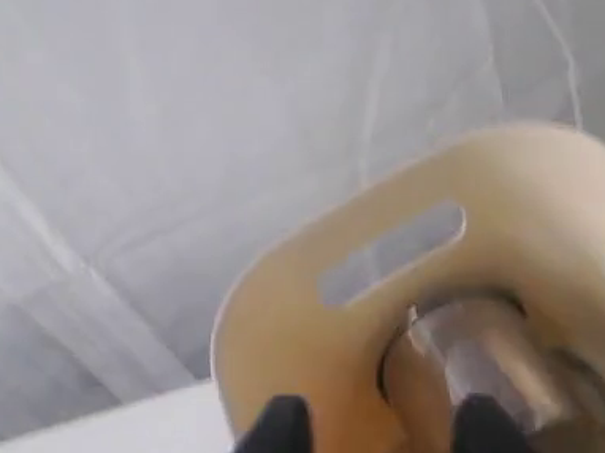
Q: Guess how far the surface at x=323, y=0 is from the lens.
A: 39.8cm
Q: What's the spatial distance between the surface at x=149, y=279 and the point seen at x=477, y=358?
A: 25.1cm
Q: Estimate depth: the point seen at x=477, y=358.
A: 35.8cm
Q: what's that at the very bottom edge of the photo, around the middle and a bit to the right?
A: two dark, blurry tips, probably the gripper's fingers
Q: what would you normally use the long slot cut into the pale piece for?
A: it's normally a handhold for gripping and carrying it.
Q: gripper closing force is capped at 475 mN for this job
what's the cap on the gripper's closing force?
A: it's capped at 475 mN.
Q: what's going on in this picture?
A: a blurry, tilted close-up of a cream-colored container with a slot in its side and a shiny rounded object inside, in front of a grey sheet-like backdrop.
